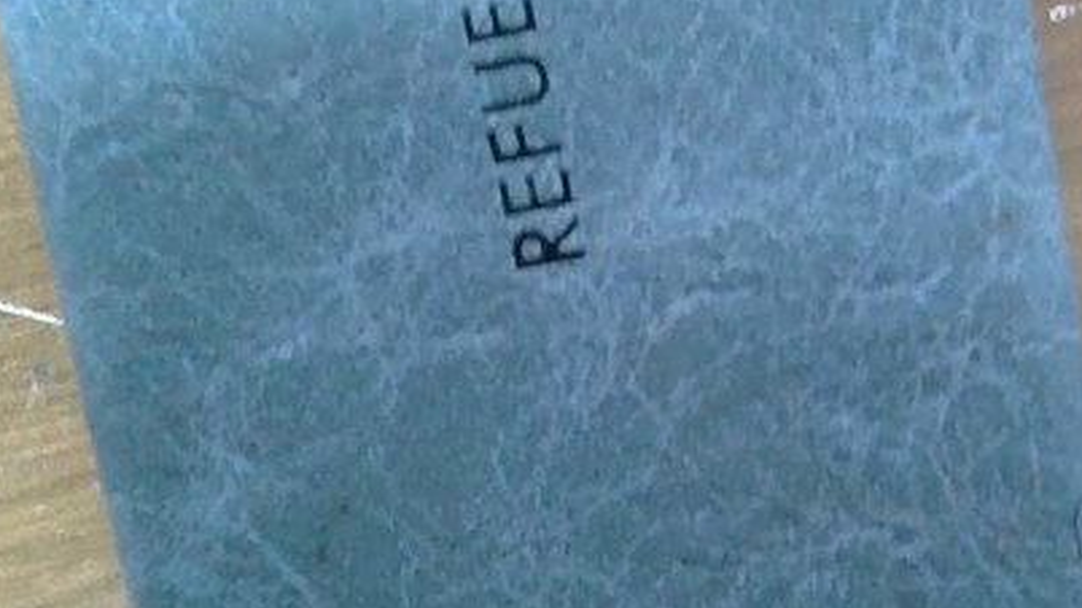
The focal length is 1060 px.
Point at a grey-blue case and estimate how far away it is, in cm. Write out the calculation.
Location: (515, 25)
Endpoints: (68, 325), (1054, 168)
Size in the image = √((1054 − 68)² + (325 − 168)²) = 998 px
True size ≈ 6.3 cm
Depth = focal length × true size ÷ size in the image = 1060 × 6.3 ÷ 998 = 6.7 cm
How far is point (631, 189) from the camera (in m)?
0.07
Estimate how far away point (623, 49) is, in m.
0.06
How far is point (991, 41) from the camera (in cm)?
6.5
